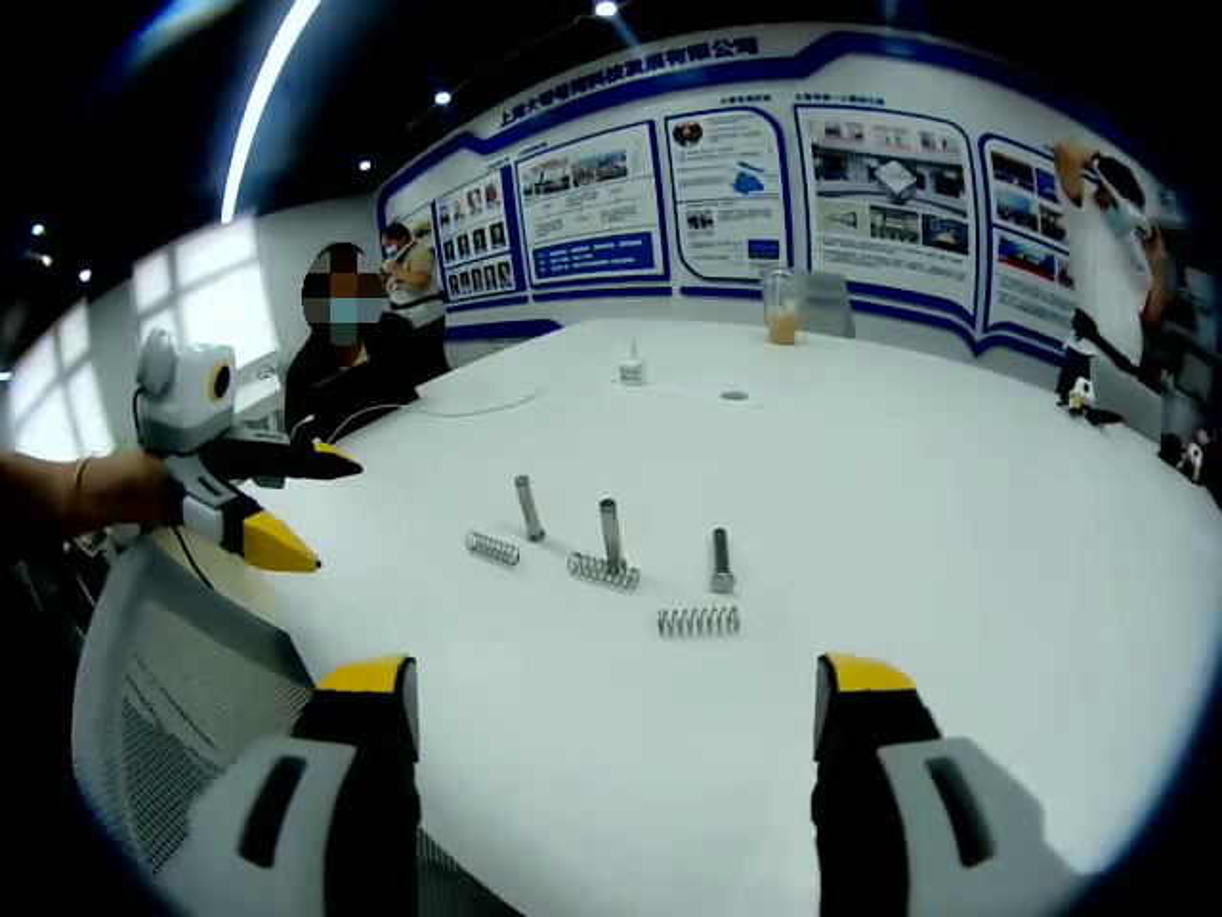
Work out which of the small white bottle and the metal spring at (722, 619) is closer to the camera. The metal spring, it seems.
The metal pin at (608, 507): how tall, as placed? Its top is 2.2 inches up.
